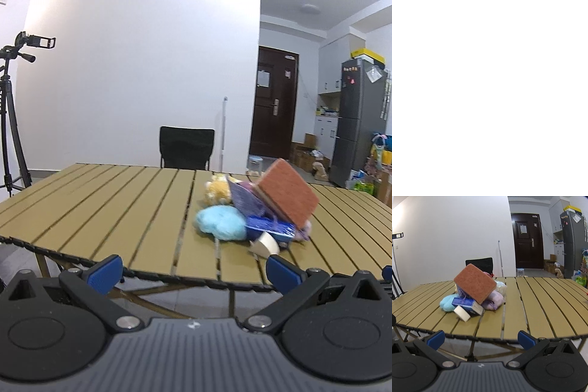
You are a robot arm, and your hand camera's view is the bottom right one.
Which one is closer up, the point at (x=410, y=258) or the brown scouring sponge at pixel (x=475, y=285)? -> The brown scouring sponge at pixel (x=475, y=285).
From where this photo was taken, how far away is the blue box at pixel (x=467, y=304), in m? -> 0.279 metres.
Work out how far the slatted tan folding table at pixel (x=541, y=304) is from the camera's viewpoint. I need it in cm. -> 34.2 centimetres.
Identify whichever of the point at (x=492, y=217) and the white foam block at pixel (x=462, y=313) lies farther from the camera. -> The point at (x=492, y=217).
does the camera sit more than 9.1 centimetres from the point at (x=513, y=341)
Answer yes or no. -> Yes.
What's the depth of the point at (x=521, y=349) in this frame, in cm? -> 29.3 centimetres.
